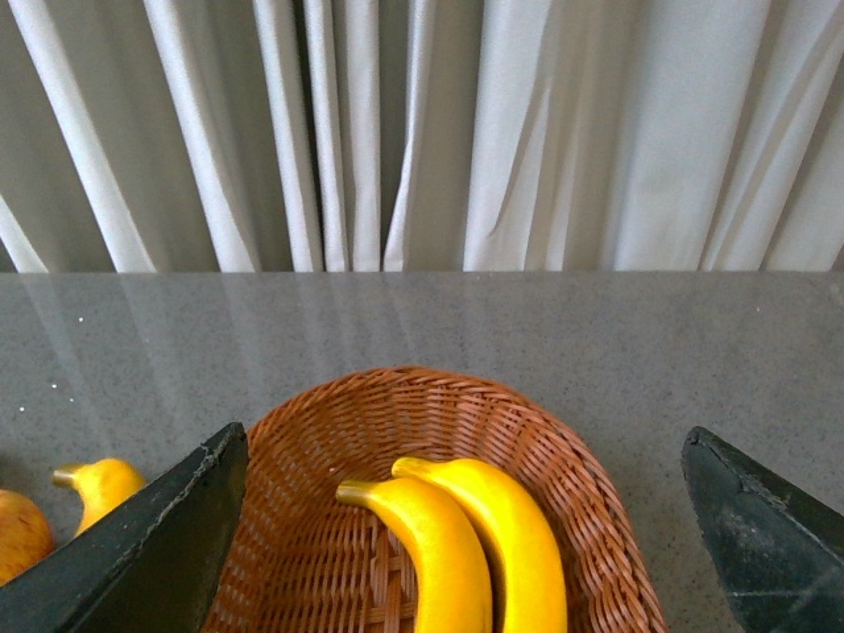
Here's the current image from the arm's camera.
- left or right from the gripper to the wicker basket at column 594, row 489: right
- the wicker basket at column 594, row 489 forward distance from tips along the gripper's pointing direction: 13.6 cm
